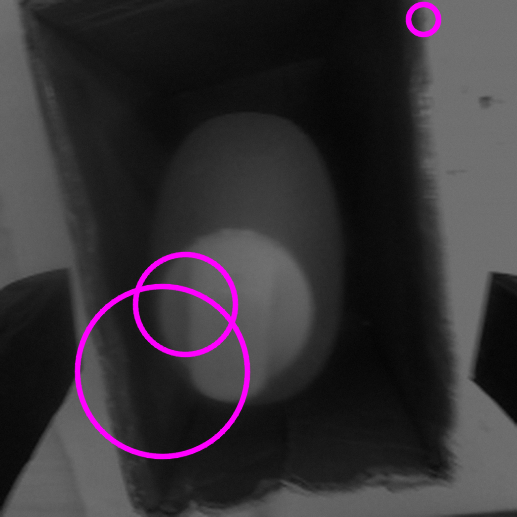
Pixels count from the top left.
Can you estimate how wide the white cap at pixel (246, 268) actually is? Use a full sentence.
Measured across, the white cap at pixel (246, 268) comes to 3.2 cm.
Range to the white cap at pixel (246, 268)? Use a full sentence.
From where the picture was taken, the white cap at pixel (246, 268) is about 9.4 cm away.
